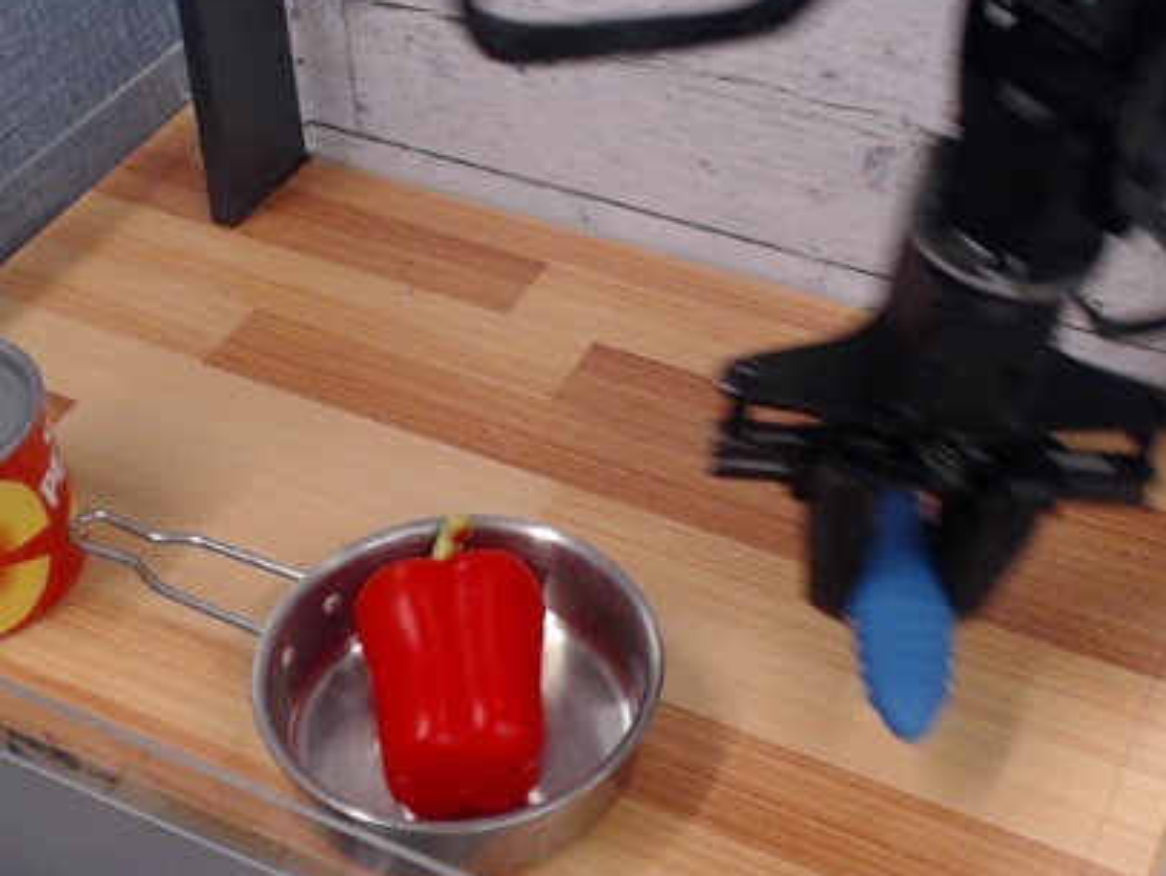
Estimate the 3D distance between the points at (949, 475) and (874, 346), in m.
0.04
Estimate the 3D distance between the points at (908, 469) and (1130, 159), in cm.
10.2
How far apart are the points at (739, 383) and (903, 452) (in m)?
0.04
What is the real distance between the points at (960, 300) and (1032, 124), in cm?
4.2
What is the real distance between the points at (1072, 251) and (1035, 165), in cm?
2.5
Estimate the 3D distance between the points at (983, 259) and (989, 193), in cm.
1.3
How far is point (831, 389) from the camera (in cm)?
38.5
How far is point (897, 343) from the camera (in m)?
0.39
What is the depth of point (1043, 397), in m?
0.39
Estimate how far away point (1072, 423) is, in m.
0.38
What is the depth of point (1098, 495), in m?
0.41
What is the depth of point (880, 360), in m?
0.39
